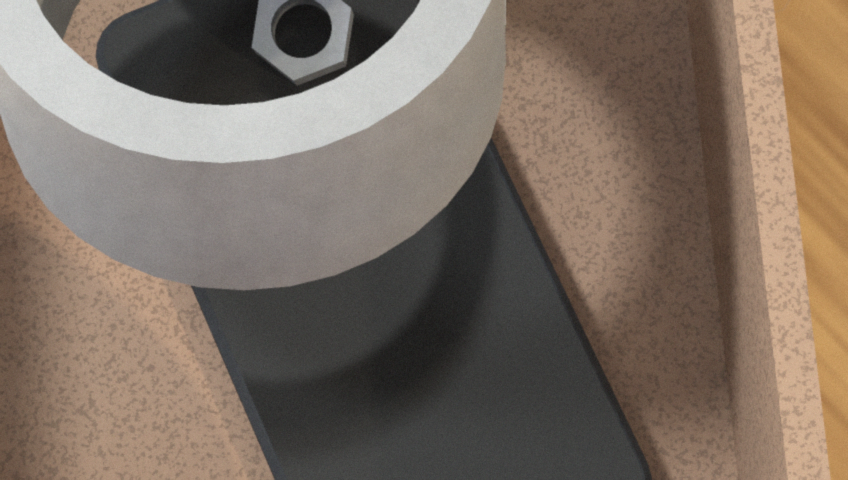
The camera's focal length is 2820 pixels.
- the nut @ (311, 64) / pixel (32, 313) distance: 3.1 in
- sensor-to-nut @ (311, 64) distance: 23.0 in
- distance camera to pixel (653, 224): 23.3 in
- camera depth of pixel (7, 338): 23.0 in
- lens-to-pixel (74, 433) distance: 22.8 in
